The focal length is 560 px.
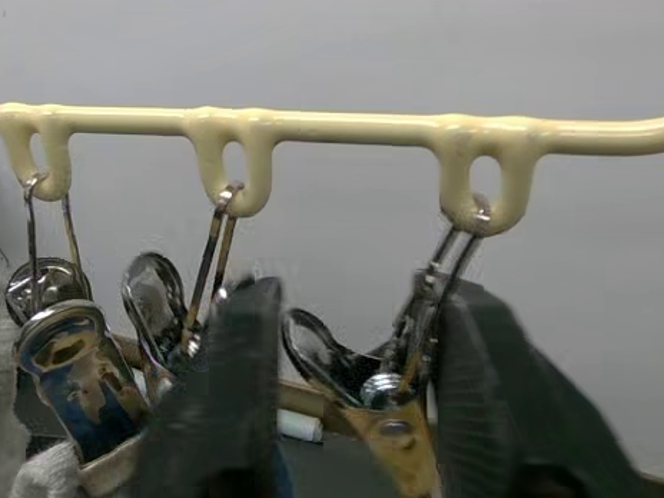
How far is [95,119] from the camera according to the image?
12.3 centimetres

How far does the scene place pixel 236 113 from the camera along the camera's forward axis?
10.8 cm

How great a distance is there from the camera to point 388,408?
9.9 centimetres

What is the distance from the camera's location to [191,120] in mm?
110

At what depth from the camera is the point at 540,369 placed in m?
0.074

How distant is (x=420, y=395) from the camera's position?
9.5 cm

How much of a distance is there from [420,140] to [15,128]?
0.088 m

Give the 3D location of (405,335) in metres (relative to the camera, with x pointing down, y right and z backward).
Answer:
(0.015, 0.013, -0.098)

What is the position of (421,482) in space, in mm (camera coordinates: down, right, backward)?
(44, 17, -106)

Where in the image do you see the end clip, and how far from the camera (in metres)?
[399, 427], 0.100 metres

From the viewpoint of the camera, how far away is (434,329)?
0.091 m

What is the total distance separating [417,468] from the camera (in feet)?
0.346

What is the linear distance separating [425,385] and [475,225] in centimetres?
2.8

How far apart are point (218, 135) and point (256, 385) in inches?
2.29
